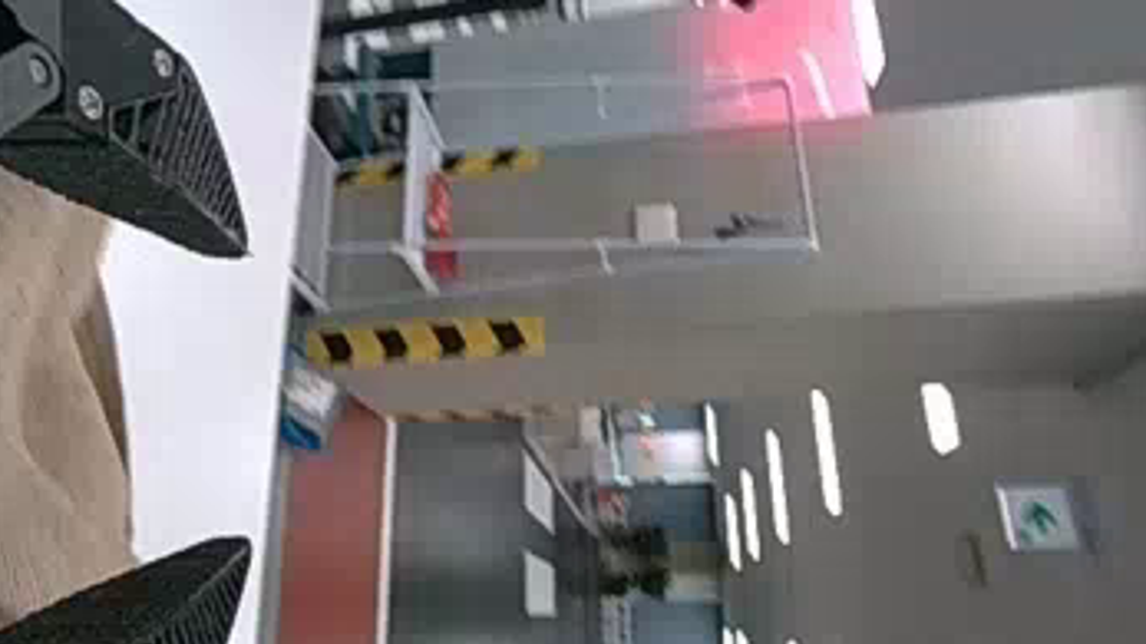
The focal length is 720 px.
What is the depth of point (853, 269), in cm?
207.1
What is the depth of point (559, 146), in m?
2.40
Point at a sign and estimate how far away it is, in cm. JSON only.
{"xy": [1038, 516], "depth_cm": 264.9}
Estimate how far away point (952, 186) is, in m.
2.10
